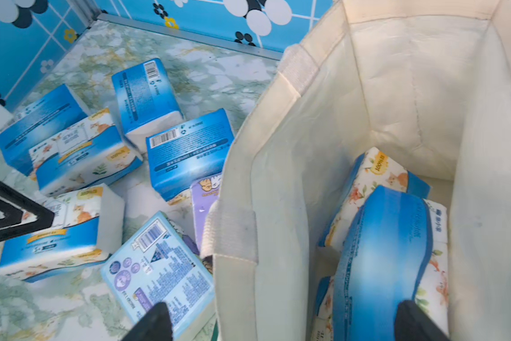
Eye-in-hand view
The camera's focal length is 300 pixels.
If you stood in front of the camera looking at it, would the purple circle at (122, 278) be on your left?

no

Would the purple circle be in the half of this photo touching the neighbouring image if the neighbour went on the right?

no

